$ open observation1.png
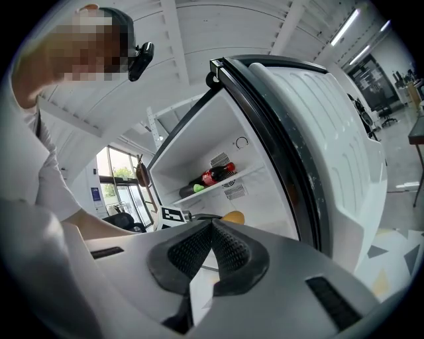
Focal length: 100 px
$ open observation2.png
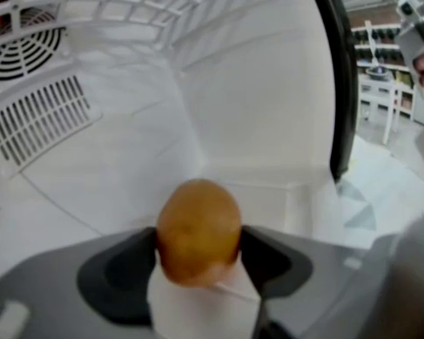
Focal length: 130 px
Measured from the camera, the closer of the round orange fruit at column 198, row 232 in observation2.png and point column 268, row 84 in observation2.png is the round orange fruit at column 198, row 232 in observation2.png.
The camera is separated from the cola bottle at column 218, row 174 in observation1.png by 351 millimetres.
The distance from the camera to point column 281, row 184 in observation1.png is 133 millimetres.
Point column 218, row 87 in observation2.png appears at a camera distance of 153 millimetres.
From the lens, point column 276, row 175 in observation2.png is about 179 millimetres away.
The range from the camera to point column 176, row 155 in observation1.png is 337 millimetres.
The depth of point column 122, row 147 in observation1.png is 4011 millimetres.
